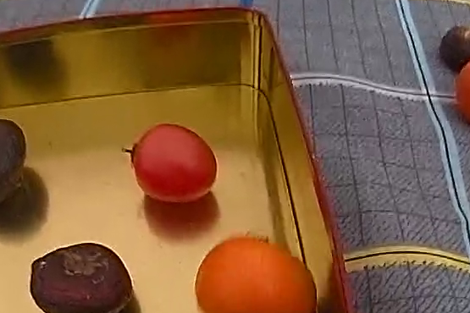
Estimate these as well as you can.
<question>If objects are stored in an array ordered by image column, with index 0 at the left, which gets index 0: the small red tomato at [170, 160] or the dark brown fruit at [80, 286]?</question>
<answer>the dark brown fruit</answer>
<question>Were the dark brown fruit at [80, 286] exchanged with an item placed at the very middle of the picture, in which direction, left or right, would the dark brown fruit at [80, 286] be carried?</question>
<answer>right</answer>
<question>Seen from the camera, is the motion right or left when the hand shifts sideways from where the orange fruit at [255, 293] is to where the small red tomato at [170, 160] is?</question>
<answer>left</answer>
